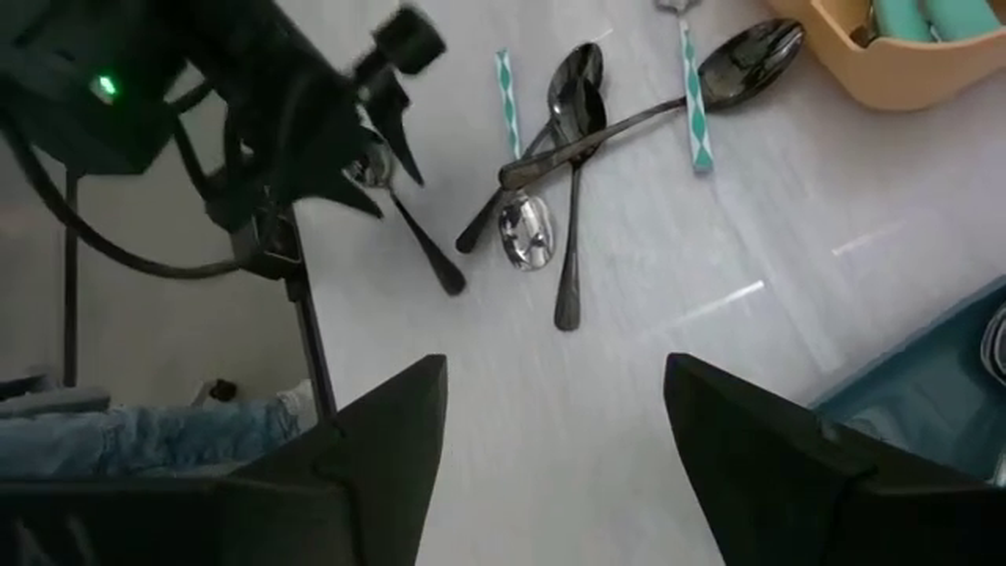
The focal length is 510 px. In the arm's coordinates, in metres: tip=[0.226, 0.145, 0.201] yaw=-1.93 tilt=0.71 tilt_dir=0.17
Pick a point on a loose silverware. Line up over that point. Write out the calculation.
Loose silverware: at (561, 134)
Spot straight below the gripper: (667, 395)
Gap right in the picture ≈ -0.057 m
Gap up in the picture ≈ 0.177 m
Picture right, in the arm's axes = (cos(yaw), sin(yaw)) = (cos(-1.93), sin(-1.93)) = (-0.352, -0.936)
Picture up, in the arm's axes = (-sin(yaw), cos(yaw)) = (0.936, -0.352)
Move = gap right · picture right + gap up · picture up = -0.057 · (-0.352, -0.936) + 0.177 · (0.936, -0.352) = (0.186, -0.009) m
Goal = tip + move = (0.226, 0.145) + (0.186, -0.009) = (0.412, 0.136) m
Distance to move = √(0.186² + (-0.009)²) = 0.186 m
Lined up before moving (within 0.02 m)? 0.186 ≥ 0.02, so no
